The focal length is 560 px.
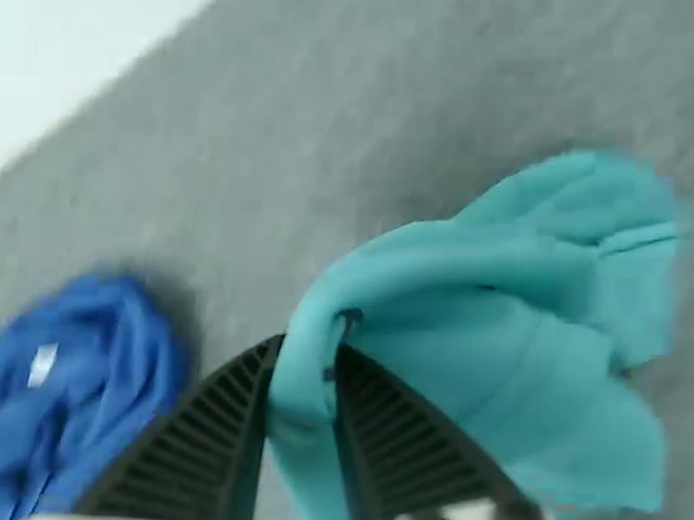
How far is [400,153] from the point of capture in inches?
12.84

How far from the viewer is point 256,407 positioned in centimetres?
10.9

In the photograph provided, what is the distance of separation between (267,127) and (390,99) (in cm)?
7.8

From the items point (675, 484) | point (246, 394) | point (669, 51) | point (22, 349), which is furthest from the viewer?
point (22, 349)

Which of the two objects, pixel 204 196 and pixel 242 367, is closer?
pixel 242 367

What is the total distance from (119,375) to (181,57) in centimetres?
21.3

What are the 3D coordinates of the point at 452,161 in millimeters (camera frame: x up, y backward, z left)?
(55, -318, -60)

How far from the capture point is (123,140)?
37.4 centimetres

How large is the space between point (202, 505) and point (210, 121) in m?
0.31

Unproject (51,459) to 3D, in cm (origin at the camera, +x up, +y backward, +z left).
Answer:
(-9.9, -27.7, 14.7)

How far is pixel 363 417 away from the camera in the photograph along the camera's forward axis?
10.5 cm

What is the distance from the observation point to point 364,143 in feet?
1.09

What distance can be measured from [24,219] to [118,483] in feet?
1.16

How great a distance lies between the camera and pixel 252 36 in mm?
366

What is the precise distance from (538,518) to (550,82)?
287 millimetres

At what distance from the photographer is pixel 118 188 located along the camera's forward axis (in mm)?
367

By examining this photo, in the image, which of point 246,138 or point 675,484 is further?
point 246,138

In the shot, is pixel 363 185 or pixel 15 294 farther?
pixel 15 294

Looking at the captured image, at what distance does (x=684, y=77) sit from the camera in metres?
0.30

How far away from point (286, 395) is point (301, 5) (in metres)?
0.31

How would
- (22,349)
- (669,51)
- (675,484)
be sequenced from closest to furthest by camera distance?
(675,484) → (669,51) → (22,349)

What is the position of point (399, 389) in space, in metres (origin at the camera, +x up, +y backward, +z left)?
(-0.026, -0.111, -0.010)

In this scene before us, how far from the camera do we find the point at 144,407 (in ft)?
0.95
